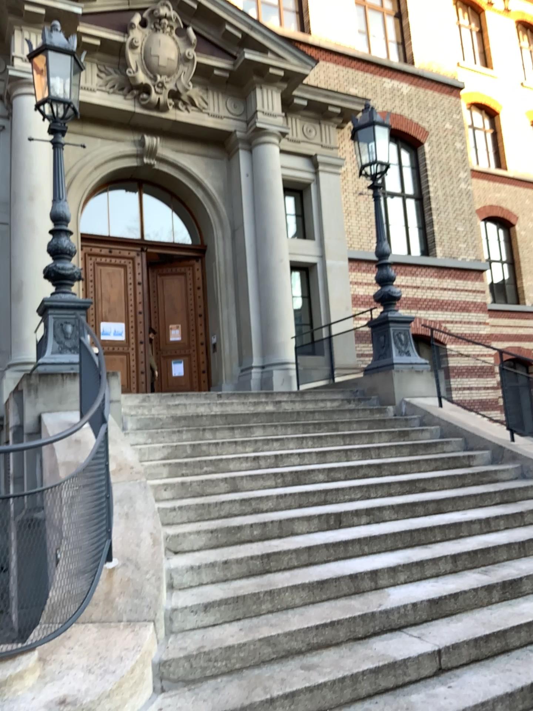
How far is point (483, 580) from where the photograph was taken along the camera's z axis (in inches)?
151

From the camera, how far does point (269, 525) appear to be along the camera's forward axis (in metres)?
4.30

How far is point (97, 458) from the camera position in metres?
3.36

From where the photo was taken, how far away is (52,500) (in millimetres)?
2729

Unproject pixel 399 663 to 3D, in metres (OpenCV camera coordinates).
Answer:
(0.70, 1.64, 3.06)

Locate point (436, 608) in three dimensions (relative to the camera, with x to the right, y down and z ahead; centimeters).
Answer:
(104, 158, 359)

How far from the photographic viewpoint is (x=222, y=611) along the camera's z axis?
3328 millimetres

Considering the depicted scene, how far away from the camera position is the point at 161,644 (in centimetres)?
294

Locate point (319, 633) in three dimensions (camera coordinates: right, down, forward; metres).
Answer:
(0.29, 1.54, 3.19)

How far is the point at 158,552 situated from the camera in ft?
11.4

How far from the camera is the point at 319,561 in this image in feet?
12.9

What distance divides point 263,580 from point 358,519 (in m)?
1.24

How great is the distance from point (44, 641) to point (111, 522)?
39.5 inches

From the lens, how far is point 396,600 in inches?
139
